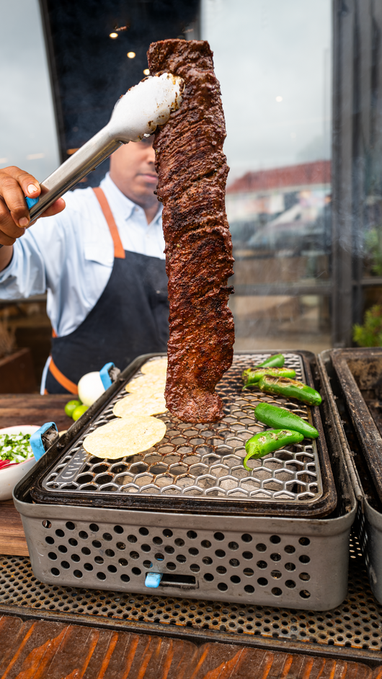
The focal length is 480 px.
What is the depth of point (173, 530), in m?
0.551
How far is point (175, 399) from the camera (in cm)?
78.5
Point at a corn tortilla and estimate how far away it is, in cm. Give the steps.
Position in the image: (125, 437)
Edge pixels: (83, 447), (165, 427)
Span in the image = √((165 − 83)² + (447 − 427)²) = 84 px
Physical span ≈ 12.3 cm
Depth = focal length × physical span / span in the image = 480 × 12.3 / 84 = 70.3 cm
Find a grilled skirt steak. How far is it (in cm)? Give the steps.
Position in the image: (194, 233)
Edge pixels: (188, 42), (200, 420)
Span in the image = √((200 − 188)² + (420 − 42)²) = 378 px
Physical span ≈ 56.8 cm
Depth = focal length × physical span / span in the image = 480 × 56.8 / 378 = 72.1 cm
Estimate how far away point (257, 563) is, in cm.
54.0
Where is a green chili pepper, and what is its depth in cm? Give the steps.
Position in the image: (284, 419)
Edge pixels: (254, 409), (318, 433)
Span in the image = √((318 − 254)² + (433 − 409)²) = 68 px
Physical span ≈ 9.8 cm
Depth = focal length × physical span / span in the image = 480 × 9.8 / 68 = 69.2 cm
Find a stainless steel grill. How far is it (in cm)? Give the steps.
Position in the image: (193, 525)
Edge pixels: (17, 504), (352, 513)
Span in the image = √((352 − 17)² + (513 − 504)²) = 335 px
Physical span ≈ 39.3 cm
Depth = focal length × physical span / span in the image = 480 × 39.3 / 335 = 56.3 cm
